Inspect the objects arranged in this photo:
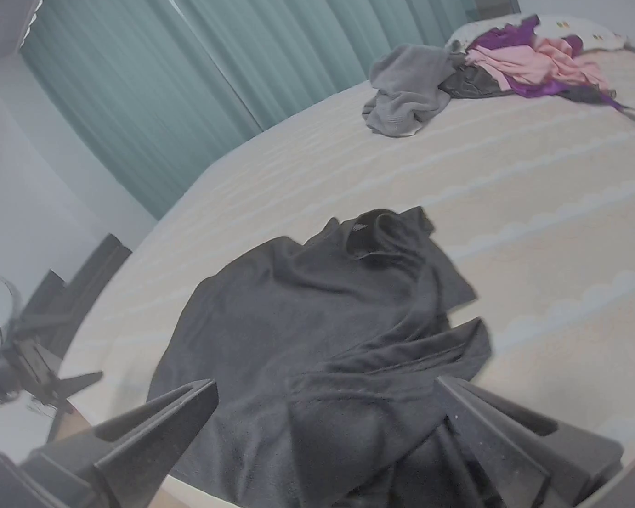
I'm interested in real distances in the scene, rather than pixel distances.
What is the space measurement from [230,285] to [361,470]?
0.224m

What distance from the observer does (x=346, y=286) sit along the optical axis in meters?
0.183

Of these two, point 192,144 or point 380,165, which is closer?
point 380,165

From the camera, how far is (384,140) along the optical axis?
1.228 ft

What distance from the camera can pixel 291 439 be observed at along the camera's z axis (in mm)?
112

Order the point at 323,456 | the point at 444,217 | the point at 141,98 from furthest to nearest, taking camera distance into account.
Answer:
the point at 141,98, the point at 444,217, the point at 323,456

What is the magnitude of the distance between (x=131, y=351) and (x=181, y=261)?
20.1 centimetres

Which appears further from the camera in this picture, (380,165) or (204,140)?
(204,140)

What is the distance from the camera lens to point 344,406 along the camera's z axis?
0.116m

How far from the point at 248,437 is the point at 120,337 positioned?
433 millimetres

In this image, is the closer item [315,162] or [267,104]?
[315,162]

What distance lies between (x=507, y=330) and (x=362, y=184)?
9.40 inches

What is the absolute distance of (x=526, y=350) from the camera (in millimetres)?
101

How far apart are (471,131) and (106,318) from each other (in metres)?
0.889

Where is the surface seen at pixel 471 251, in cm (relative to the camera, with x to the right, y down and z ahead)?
(11.9, -0.3, 16.5)

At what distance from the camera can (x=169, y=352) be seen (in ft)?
0.783

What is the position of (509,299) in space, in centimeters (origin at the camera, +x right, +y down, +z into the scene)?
(12.4, 2.8, 12.6)

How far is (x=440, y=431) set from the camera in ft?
0.295

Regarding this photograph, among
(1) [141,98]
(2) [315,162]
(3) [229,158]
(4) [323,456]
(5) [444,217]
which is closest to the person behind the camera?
(4) [323,456]

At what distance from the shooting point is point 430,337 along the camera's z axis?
0.126m

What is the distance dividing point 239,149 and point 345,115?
88.0 cm

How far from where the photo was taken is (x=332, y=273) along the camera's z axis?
0.658 feet

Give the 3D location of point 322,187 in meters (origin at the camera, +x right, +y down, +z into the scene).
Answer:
(0.008, -0.101, 0.355)
